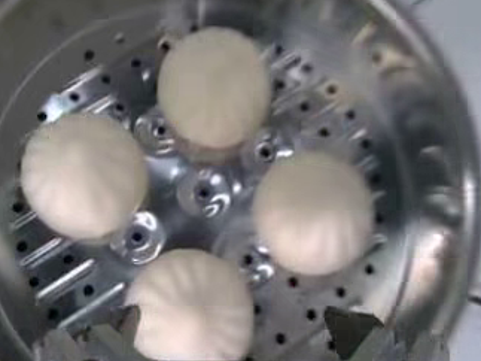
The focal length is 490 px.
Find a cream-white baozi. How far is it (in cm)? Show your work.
Location: (84, 178)
Opposite edges: (29, 204), (139, 148)
Apparent size = sqrt((139 - 29)^2 + (204 - 148)^2) = 123 px
Real size: about 7.1 cm
Depth = focal length * real size / apparent size = 490 * 7.1 / 123 = 28.3 cm
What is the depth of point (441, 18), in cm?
54.5
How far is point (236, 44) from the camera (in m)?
0.301
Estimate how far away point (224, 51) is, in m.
0.297
